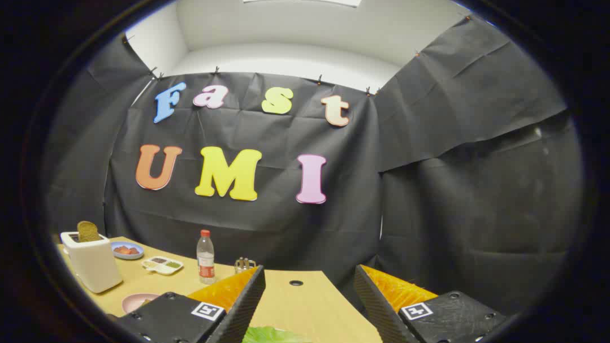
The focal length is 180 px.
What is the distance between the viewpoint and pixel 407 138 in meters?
0.865

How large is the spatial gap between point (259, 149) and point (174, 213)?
0.654 meters

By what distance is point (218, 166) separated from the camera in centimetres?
94.3

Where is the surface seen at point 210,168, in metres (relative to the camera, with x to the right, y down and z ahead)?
(-0.536, -0.029, 0.928)

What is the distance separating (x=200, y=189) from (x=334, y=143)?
837mm

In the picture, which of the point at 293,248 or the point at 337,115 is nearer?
the point at 293,248

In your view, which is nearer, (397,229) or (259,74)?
(397,229)

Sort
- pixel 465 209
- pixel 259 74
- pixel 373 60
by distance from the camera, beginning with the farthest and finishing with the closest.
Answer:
1. pixel 373 60
2. pixel 259 74
3. pixel 465 209

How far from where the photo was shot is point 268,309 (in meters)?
0.347

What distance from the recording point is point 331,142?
1.101 metres

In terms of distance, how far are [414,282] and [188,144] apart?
58.01 inches

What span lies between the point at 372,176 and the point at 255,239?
798 millimetres

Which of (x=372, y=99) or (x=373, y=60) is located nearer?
(x=372, y=99)

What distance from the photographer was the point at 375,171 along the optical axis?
106.7 centimetres

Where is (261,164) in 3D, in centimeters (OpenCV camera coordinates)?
(-24.3, -4.6, 99.8)

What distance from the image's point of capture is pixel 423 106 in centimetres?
74.4

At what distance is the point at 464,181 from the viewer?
0.487m

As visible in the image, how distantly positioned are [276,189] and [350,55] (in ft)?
6.841

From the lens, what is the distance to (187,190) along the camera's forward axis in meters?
0.860

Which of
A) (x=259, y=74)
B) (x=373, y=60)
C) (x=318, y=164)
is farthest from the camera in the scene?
(x=373, y=60)

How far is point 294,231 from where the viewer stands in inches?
36.43

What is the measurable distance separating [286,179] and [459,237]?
2.948 ft

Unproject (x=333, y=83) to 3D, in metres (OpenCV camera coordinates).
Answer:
(0.209, -0.811, 1.275)
